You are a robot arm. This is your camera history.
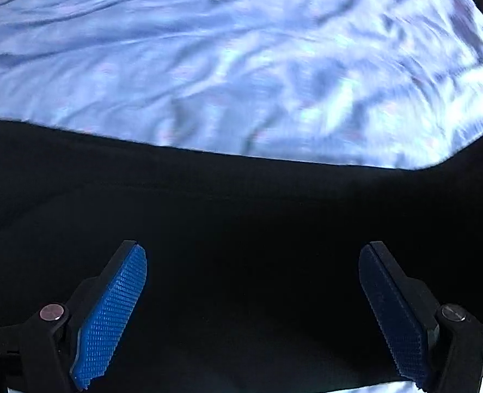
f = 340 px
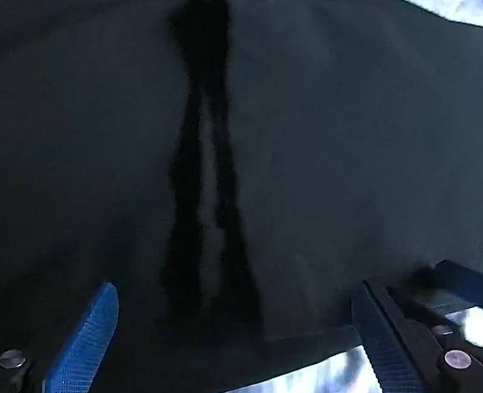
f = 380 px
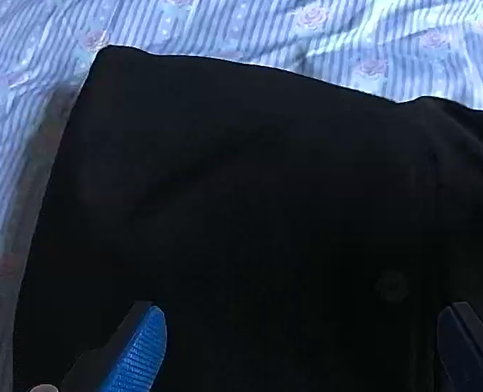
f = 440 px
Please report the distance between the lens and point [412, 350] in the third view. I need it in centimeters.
Looks like 18 centimeters.
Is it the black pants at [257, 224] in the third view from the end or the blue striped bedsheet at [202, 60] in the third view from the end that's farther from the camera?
The blue striped bedsheet is further.
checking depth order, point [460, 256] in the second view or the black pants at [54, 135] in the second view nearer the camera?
The black pants at [54, 135] in the second view is in front.
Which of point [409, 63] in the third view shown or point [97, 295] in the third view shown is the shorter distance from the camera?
Should be point [97, 295] in the third view shown.
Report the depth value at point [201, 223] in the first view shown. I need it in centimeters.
31 centimeters, roughly.
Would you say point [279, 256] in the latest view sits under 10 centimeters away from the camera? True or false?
False
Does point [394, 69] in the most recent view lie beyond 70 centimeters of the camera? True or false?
False
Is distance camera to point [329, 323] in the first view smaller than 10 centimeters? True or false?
False
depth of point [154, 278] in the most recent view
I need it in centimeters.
Maybe 20 centimeters.
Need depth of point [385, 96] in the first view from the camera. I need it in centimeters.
Around 36 centimeters.
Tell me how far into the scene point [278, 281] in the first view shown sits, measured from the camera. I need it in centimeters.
Its depth is about 30 centimeters.
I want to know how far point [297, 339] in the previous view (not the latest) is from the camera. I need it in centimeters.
17 centimeters, roughly.
